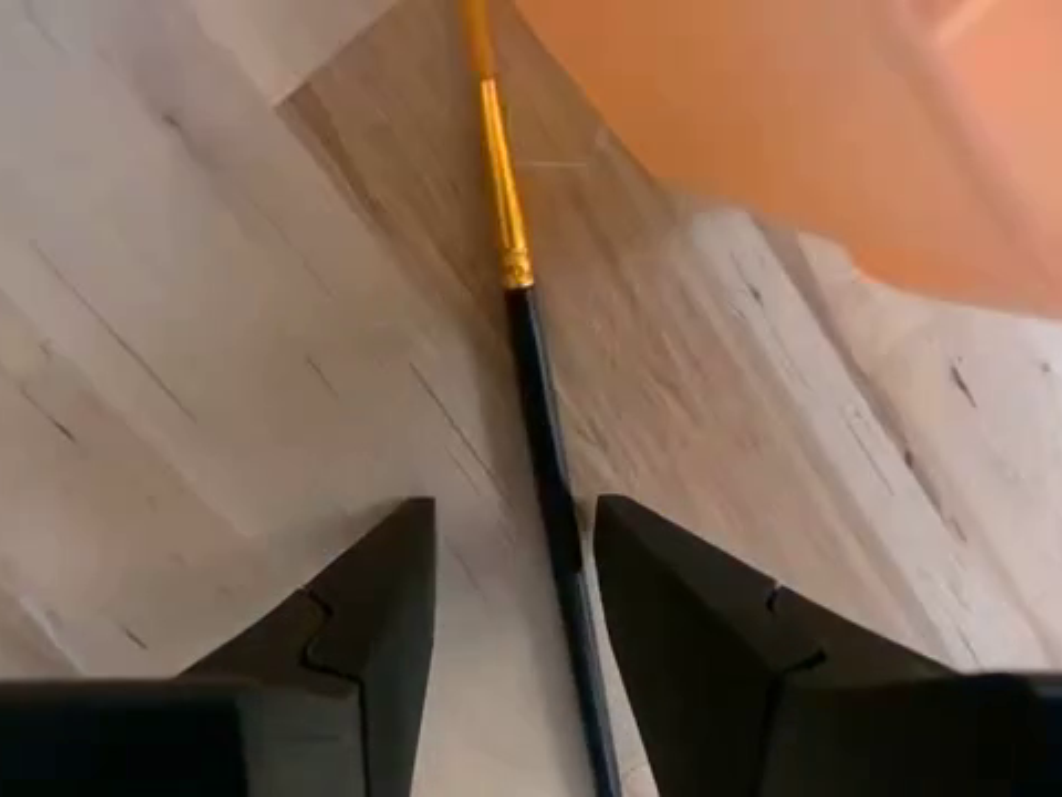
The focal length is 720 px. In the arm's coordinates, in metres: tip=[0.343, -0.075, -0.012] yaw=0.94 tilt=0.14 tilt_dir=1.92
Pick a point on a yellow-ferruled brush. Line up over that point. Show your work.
Yellow-ferruled brush: pixel (525, 324)
Going straight down, the gripper lands at: (528, 520)
Offset right in the image ≈ -0.002 m
Offset up in the image ≈ 0.031 m
Image right, in the arm's axes = (cos(yaw), sin(yaw)) = (cos(0.94), sin(0.94)) = (0.590, 0.808)
Image up, in the arm's axes = (-sin(yaw), cos(yaw)) = (-0.808, 0.590)
Move = offset right × image right + offset up × image up = -0.002 × (0.590, 0.808) + 0.031 × (-0.808, 0.590) = (-0.026, 0.017) m
New position = tip + move = (0.343, -0.075) + (-0.026, 0.017) = (0.317, -0.058) m
Distance to move = √((-0.026)² + 0.017²) = 0.031 m
Lined up before the move (within 0.02 m)? 0.031 ≥ 0.02, so no
